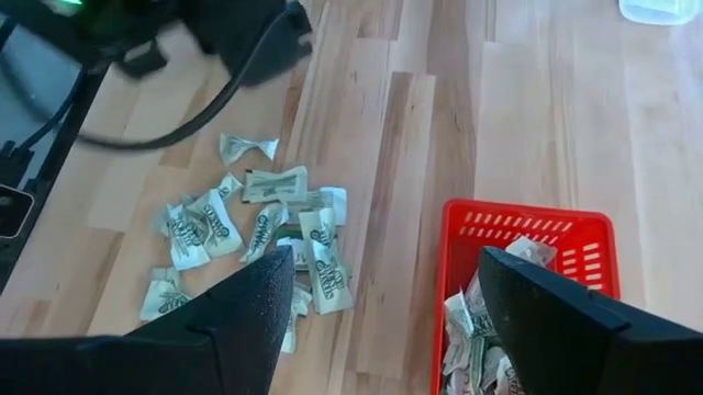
The red basket at x=523, y=223 lies at a distance from the loose packets at x=255, y=236 of about 21.5 cm.
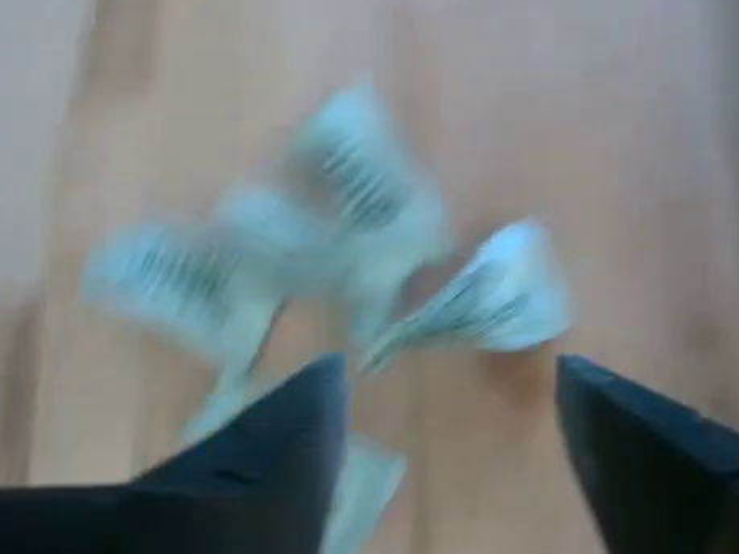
Point x=319, y=31 lies at a distance from the loose packets at x=343, y=256 of about 7.7 cm.
